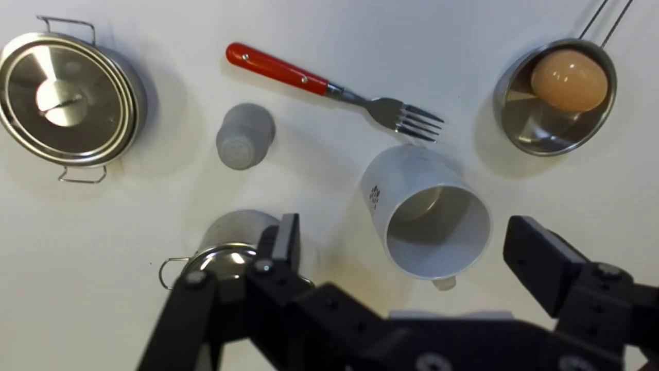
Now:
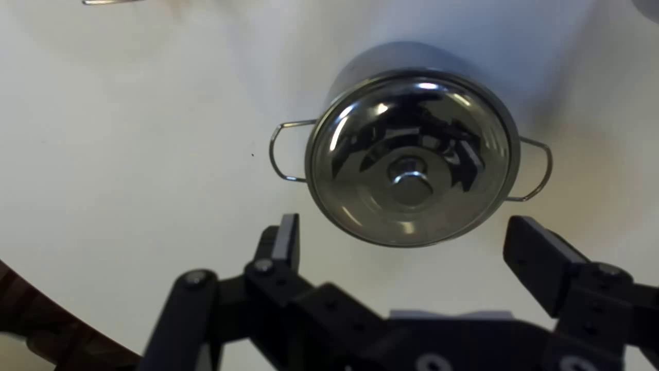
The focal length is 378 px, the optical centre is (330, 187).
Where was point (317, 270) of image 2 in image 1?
hidden
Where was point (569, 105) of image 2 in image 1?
[347, 255]
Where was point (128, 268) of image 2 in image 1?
[30, 344]
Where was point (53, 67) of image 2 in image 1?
[16, 197]
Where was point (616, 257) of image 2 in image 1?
hidden
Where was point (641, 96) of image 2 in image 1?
[383, 254]
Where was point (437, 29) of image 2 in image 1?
[273, 209]
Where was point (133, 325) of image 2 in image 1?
out of view
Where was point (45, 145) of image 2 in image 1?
out of view
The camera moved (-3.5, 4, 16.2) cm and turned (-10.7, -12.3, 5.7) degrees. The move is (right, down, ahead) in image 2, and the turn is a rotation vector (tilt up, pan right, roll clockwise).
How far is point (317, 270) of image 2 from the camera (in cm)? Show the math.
Same point in image 1: hidden, so can't triangulate
Depth ≈ 31.3 cm
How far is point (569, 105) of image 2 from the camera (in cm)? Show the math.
Same point in image 1: (347, 255)
Lens distortion: small
With the camera's turn undone = (347, 255) rotated by (10.7, 12.3, -5.7) degrees = (433, 178)
Parallax in x = 433 - 569 = -136 px
Pixels from centre = 433 - 330 = 103 px
Depth = (focal length × move right - pixels from centre × move ahead) / parallax = (378 × (-3.5) - 103 × 16.2) / (-136) = (-1323 - 1668.6) / (-136) = -2991.6 / (-136) = 22.0 cm
